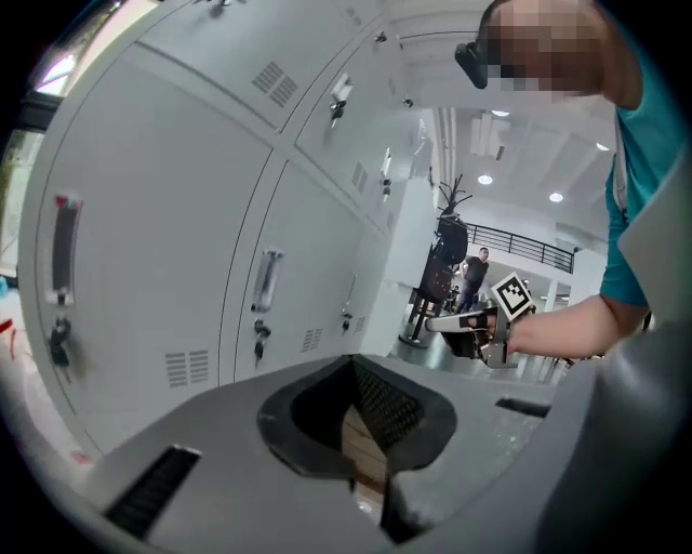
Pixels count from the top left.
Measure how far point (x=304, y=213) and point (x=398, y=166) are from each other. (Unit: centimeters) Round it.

Around 53 cm.

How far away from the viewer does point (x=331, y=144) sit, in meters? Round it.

Maybe 0.29 m.

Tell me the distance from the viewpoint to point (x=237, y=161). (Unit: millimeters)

About 168 mm.

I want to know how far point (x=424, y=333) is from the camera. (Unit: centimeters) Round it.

Looks like 176 cm.

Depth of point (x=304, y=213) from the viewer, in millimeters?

Looks like 293 mm.

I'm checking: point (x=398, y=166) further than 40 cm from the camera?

yep

